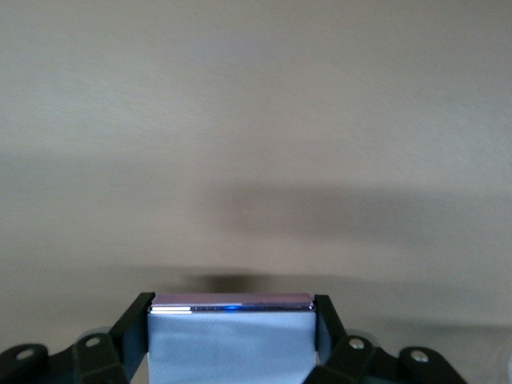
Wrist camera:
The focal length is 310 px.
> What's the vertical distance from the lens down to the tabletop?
The camera is at 182 mm.
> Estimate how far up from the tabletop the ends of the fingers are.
I'd estimate 26 mm.
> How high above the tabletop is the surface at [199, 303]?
It's 47 mm up.
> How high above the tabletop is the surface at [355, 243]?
Its height is 0 mm.
